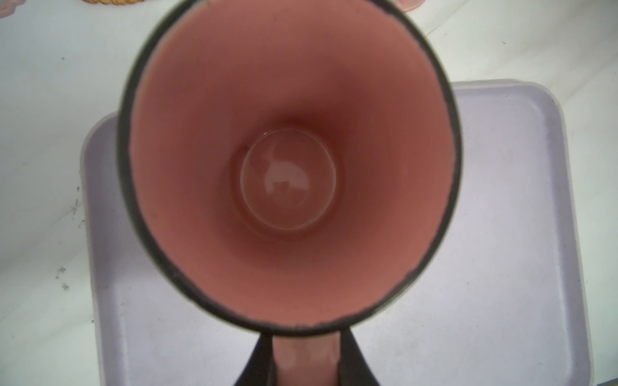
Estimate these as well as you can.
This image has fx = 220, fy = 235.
[request] distance from camera to pixel (x=538, y=284)?
A: 64.1 centimetres
B: 116.6 centimetres
C: 19.4 centimetres
D: 35.3 centimetres
[reply] C
[request] Which is farther away in this picture, pixel (x=545, y=329) or pixel (x=174, y=371)?
A: pixel (x=545, y=329)
B: pixel (x=174, y=371)
[reply] A
[request] what is distance of pixel (x=446, y=28) to the camera
A: 19.3 centimetres
B: 29.0 centimetres
[reply] A
[request] whats closer to the camera pixel (x=62, y=294) or pixel (x=483, y=107)
A: pixel (x=483, y=107)
B: pixel (x=62, y=294)
[reply] B
[request] Could you estimate how far pixel (x=168, y=349) is from the camera?
A: 8.6 centimetres
B: 15.8 centimetres
[reply] B
